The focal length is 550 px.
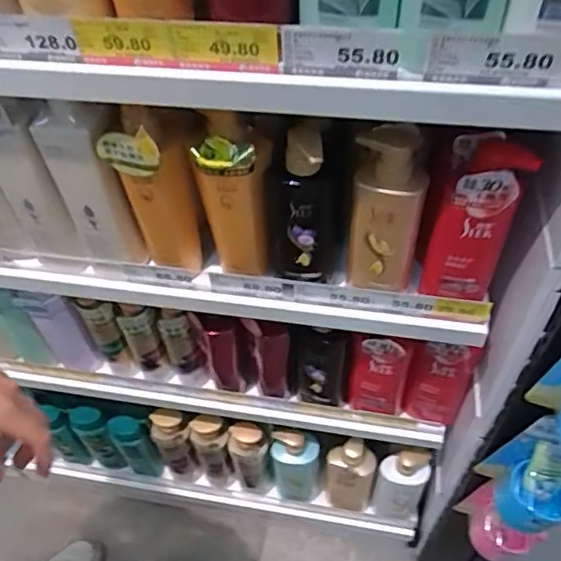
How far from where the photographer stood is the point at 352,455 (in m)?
0.962

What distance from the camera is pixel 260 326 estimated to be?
75.3cm

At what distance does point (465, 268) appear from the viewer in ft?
1.916

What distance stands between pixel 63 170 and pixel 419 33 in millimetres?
391

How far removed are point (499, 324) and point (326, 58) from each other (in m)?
0.442

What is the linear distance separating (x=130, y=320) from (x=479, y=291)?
0.494 metres

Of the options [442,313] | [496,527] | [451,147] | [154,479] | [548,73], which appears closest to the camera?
[548,73]

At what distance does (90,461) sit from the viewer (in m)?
1.176

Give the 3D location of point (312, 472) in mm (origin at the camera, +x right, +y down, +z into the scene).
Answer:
(65, 390, 1113)

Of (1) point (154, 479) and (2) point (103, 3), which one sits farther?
(1) point (154, 479)

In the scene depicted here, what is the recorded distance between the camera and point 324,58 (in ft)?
1.405

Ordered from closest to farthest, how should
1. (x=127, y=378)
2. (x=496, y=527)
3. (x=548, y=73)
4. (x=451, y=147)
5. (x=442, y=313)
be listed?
(x=548, y=73) → (x=451, y=147) → (x=442, y=313) → (x=496, y=527) → (x=127, y=378)

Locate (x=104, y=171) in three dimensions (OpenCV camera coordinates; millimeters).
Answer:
(-188, -116, 583)

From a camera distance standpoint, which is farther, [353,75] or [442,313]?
[442,313]

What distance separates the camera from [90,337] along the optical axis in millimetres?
877

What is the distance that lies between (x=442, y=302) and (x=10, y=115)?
50.1 cm

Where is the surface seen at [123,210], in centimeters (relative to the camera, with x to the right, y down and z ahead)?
(-17.9, -8.0, 62.2)

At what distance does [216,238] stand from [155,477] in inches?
28.27

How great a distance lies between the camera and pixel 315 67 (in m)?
0.434

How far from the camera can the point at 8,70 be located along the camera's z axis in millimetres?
485

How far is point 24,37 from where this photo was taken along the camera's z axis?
18.23 inches

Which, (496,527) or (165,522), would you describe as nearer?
(496,527)

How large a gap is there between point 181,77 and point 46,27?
119mm
